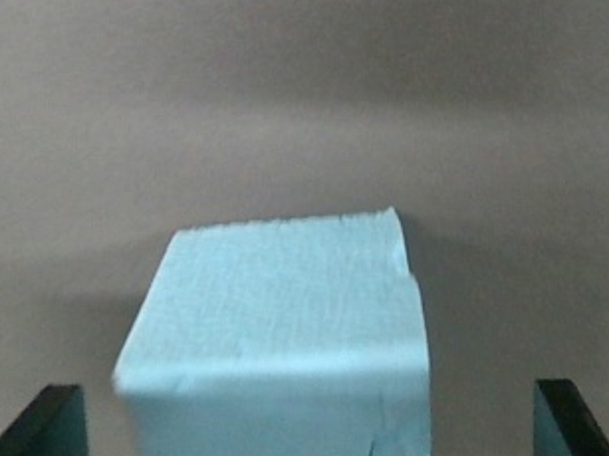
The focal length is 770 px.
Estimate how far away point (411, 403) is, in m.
0.133
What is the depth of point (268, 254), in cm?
17.0
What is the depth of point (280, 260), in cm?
16.7
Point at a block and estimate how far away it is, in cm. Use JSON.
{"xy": [272, 375], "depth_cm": 13.2}
